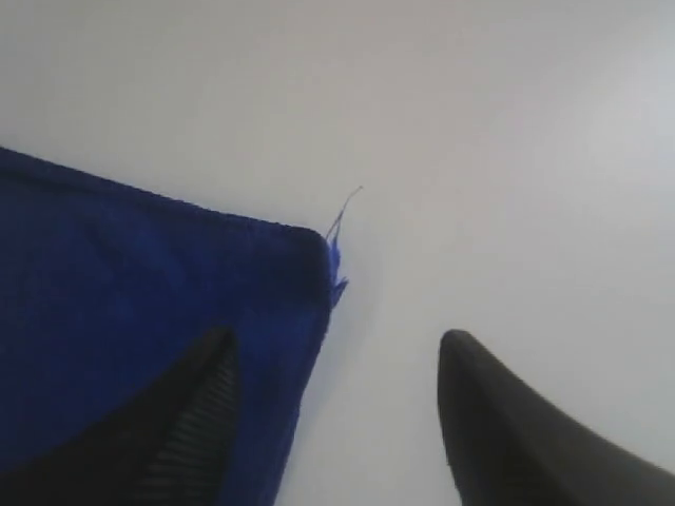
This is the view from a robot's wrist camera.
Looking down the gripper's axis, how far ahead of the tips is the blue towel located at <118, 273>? 9.9 centimetres.
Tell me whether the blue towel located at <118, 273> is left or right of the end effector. Left.
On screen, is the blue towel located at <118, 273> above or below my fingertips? Above.
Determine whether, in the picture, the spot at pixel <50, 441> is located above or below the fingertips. Below.
